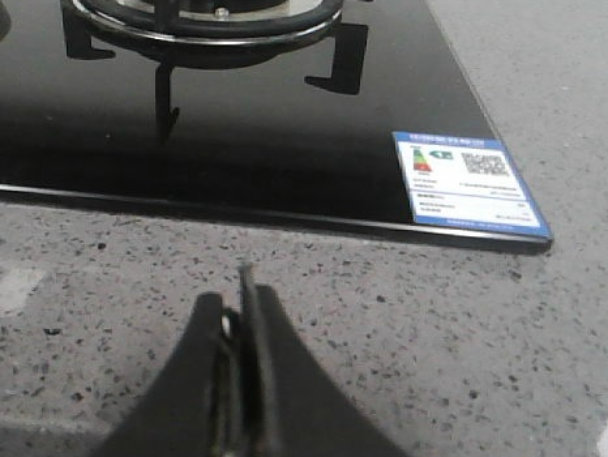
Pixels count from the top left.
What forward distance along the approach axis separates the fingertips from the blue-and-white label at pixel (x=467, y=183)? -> The blue-and-white label at pixel (x=467, y=183) is 13.1 cm ahead.
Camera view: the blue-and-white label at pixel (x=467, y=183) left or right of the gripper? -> Right, as far as I can tell.
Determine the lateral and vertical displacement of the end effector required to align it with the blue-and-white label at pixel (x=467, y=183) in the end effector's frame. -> In the gripper frame, pointing the fingers straight at the blue-and-white label at pixel (x=467, y=183) calls for a shift of 8.9 cm right and 2.3 cm down.
